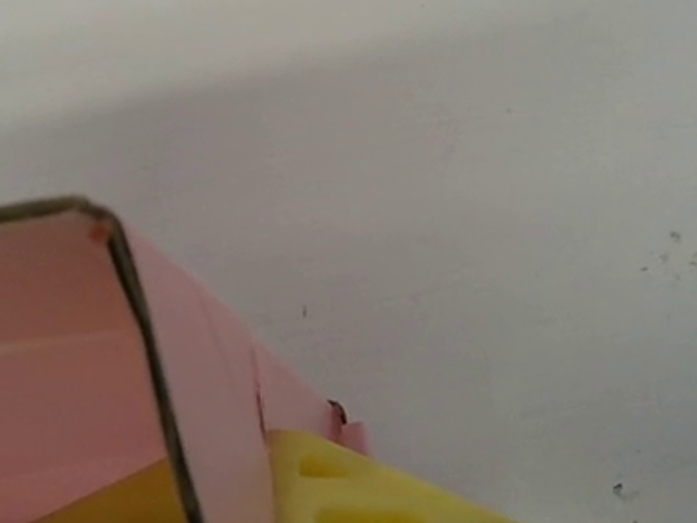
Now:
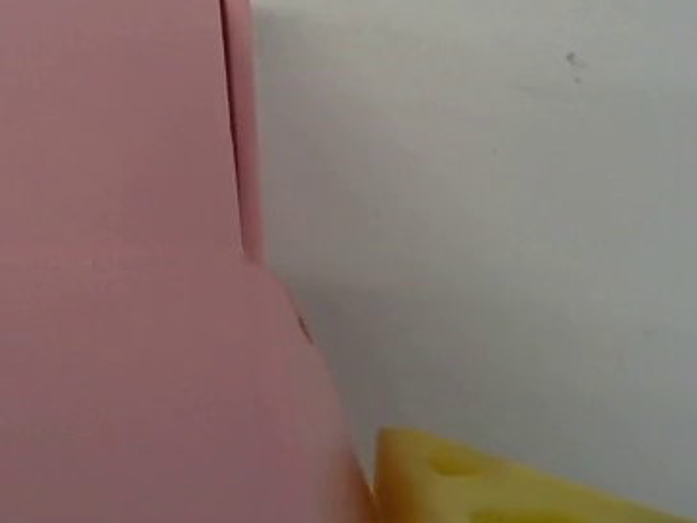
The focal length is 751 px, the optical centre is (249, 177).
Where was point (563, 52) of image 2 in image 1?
[601, 494]
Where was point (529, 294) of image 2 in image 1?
out of view
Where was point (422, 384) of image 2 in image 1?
out of view
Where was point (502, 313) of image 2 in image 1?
out of view
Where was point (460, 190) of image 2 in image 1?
out of view
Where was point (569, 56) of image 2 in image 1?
[609, 498]
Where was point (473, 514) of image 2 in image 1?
on the gripper
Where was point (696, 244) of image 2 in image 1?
out of view
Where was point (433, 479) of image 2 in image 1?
on the gripper
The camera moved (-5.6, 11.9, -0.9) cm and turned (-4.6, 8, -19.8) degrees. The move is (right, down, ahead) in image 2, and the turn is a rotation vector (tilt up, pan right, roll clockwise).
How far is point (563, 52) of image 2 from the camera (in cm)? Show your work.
In image 1: (601, 494)
Lens distortion: small
With the camera's turn undone = (601, 494) rotated by (4.6, -8, 19.8) degrees = (367, 489)
Shift in y = 489 − 52 = 437 px
Pixels from centre = 489 − 177 = 312 px
Depth = (focal length × move down − pixels from centre × move ahead) ÷ shift = (751 × 11.9 − 312 × (-0.9)) ÷ 437 = (8936.9 − (-280.8)) ÷ 437 = 9217.7 ÷ 437 = 21.1 cm
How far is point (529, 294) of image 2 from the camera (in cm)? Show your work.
In image 1: out of view, so can't triangulate
Depth ≈ 17.1 cm
